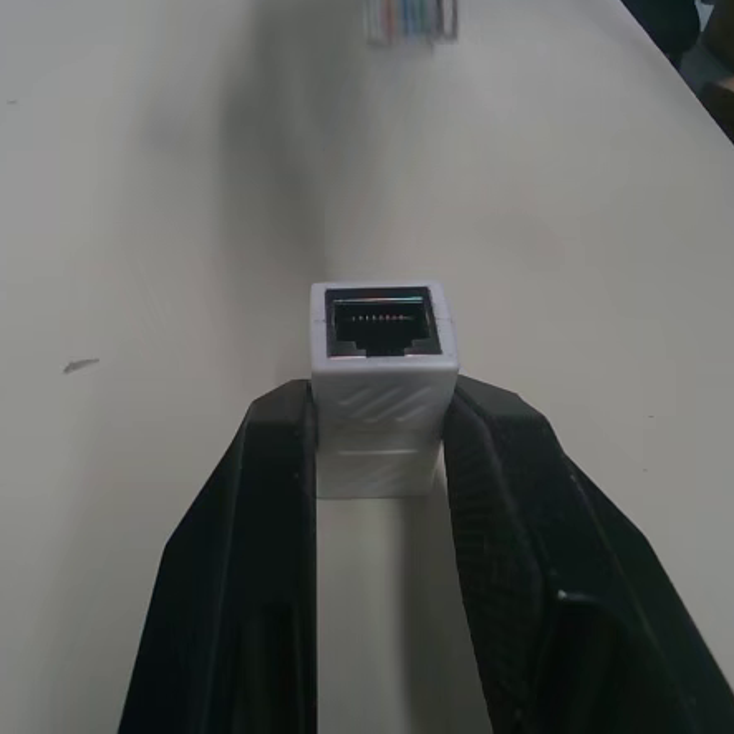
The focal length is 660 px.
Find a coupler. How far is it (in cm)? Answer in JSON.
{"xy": [383, 358], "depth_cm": 8.8}
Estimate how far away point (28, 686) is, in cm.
9.0
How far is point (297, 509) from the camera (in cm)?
6.7
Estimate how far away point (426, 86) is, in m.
0.20
